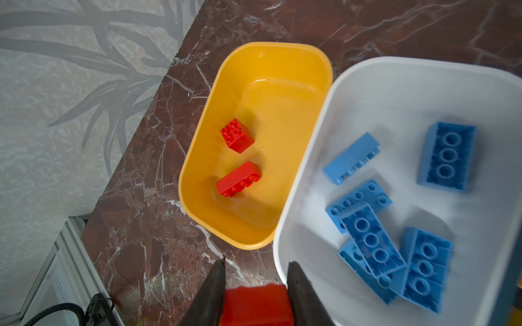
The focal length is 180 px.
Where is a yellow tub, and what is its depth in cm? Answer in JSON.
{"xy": [272, 83], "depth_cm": 30.3}
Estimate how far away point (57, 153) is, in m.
0.404
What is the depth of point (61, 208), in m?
0.459
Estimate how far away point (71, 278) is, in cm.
42.6
